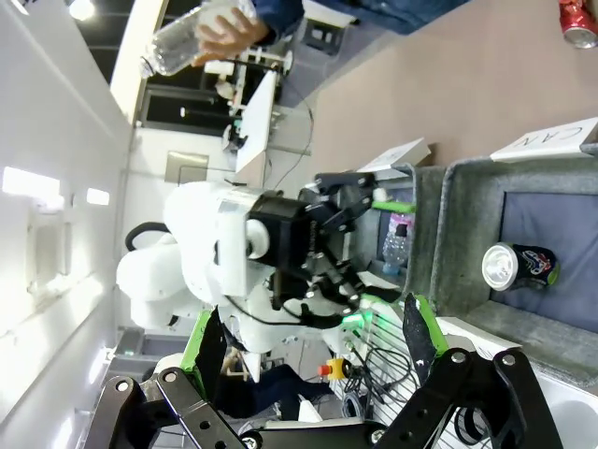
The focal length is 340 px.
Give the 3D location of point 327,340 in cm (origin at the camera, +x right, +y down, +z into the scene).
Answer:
(9.1, 35.7, 106.1)

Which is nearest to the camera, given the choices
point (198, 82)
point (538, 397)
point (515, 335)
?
point (538, 397)

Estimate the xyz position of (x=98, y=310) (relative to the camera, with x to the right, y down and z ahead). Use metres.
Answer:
(-2.849, 1.129, 4.165)

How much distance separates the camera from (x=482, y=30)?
46.1 centimetres

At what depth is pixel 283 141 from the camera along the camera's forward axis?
3.299 m

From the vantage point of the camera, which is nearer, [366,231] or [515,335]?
[515,335]

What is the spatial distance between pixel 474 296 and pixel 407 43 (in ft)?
1.892

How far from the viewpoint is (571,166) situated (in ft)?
0.994

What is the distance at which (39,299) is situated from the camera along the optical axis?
228.9 centimetres

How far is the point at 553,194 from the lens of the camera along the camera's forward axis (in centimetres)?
35.4

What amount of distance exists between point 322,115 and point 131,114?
5.270m

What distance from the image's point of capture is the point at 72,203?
313.3 cm

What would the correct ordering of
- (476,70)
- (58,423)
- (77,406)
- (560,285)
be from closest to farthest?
(560,285) → (476,70) → (58,423) → (77,406)

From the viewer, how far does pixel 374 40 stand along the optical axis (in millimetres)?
2535

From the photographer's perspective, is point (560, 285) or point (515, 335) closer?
point (560, 285)

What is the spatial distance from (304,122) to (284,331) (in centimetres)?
272.0

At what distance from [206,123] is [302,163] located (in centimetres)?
377.5

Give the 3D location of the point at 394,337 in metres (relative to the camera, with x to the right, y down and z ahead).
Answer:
(0.265, 0.296, 0.889)

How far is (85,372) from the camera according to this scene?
332.4 centimetres

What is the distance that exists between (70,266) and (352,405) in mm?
3332

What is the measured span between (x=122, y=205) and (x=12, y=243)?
3885 mm

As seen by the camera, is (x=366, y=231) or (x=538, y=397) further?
(x=366, y=231)

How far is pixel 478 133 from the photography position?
1.617 feet
